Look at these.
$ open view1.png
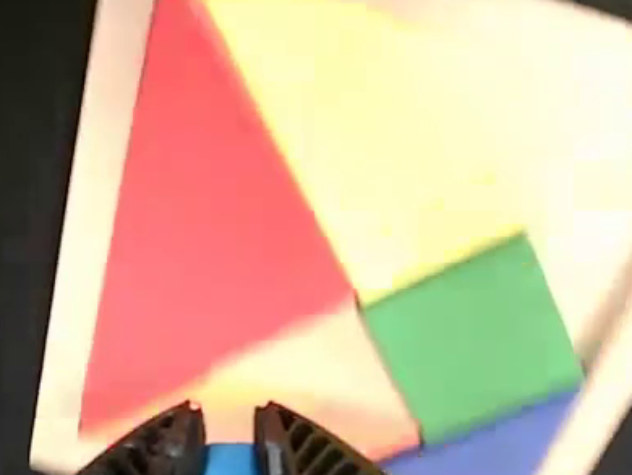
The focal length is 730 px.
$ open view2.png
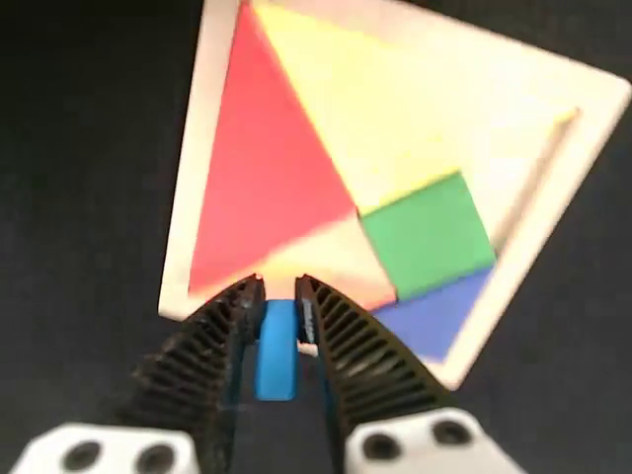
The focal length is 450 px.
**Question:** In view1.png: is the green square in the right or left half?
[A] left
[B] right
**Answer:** B

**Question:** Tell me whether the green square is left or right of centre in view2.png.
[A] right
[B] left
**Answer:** A

